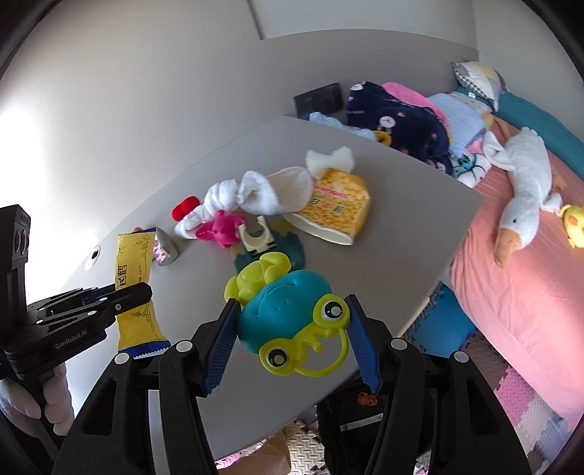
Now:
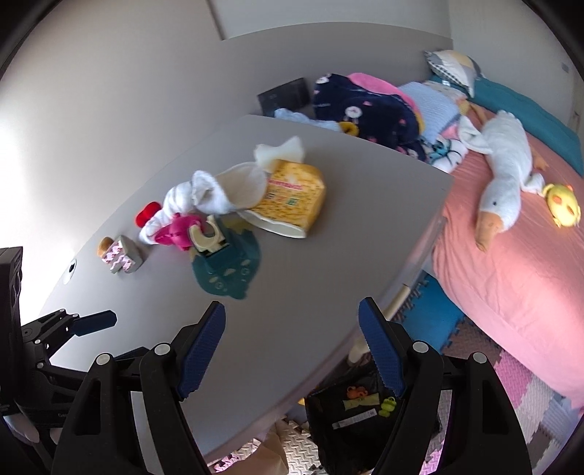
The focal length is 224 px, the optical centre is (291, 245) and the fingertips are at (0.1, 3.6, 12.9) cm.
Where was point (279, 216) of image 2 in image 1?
[326, 223]
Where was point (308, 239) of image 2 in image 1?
[355, 246]
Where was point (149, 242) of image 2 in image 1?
[187, 236]
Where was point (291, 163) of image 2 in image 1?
[340, 173]
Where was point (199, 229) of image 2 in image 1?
[246, 228]
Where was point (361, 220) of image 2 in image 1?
[401, 232]
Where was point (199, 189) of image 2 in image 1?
[246, 189]
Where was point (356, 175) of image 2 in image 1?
[395, 188]
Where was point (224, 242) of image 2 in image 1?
[272, 244]
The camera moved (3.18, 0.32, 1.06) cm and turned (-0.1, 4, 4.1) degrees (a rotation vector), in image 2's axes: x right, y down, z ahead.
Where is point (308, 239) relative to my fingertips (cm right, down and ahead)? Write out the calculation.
In image 1: (355, 246)
Lens distortion: small
Corrected for the turn = (355, 246) rotated by (0.1, -4, -4.1) degrees = (338, 242)
Parallax in x = 338 - 308 = 30 px
Pixels from centre = 338 - 291 = 47 px
Depth = (focal length * move right - pixels from centre * move ahead) / parallax = (224 * 3.18 - 47 * 1.06) / 30 = (712.32 - 49.82) / 30 = 662.5 / 30 = 22.1 cm
Right of the camera = (x - centre x) * depth / focal length = (308 - 291) * 22.1 / 224 = 1.7 cm
Down from the camera = (y - centre y) * depth / focal length = (239 - 245) * 22.1 / 224 = -0.6 cm
Offset = (right, down, depth) - fingertips = (1.7, -0.6, 22.1) - (0.1, 3.6, 12.9) = (1.6, -4.2, 9.2) cm
Would closing now pinch that exact spot? no
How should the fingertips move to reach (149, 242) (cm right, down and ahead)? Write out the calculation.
In image 1: (187, 236)
Lens distortion: too large to triangulate
Depth: about 26.0 cm
Right of the camera: about -19.3 cm
Down from the camera: about -0.5 cm
Offset = (right, down, depth) - fingertips = (-19.3, -0.5, 26.0) - (0.1, 3.6, 12.9) = (-19.4, -4.1, 13.1) cm
Would closing now pinch that exact spot? no
